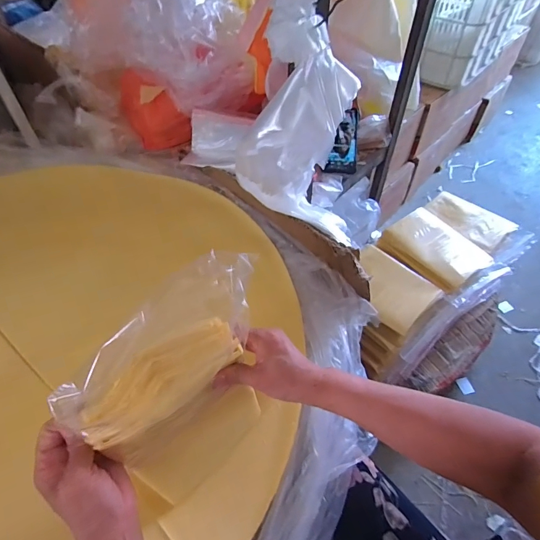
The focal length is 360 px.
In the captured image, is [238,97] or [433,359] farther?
[433,359]

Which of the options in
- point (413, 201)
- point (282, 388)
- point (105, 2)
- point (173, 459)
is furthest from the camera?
point (413, 201)

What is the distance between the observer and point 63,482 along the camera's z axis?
0.974 feet

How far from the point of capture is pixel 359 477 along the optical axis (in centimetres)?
48.2

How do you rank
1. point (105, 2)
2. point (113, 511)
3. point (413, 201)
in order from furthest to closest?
point (413, 201)
point (105, 2)
point (113, 511)

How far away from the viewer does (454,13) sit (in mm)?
1061

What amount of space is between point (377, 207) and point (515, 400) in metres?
0.653

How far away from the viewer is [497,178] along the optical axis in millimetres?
1594

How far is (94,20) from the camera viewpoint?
0.719m

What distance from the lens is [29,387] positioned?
1.935 ft

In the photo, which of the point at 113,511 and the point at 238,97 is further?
the point at 238,97

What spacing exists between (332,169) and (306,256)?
0.723 feet

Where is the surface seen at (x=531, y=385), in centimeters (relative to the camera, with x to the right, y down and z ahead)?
(72.0, 31.9, 100.0)

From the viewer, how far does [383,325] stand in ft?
2.432

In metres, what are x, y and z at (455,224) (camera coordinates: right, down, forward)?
(0.466, -0.114, 0.915)

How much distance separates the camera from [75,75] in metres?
0.769

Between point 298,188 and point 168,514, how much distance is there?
1.498 ft

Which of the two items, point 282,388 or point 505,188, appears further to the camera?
point 505,188

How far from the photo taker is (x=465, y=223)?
36.70 inches

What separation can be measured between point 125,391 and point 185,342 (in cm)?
6.7

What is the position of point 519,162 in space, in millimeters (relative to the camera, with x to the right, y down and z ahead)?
(1112, -478, 1622)

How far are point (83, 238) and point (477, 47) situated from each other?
1274mm

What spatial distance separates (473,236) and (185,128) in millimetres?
710
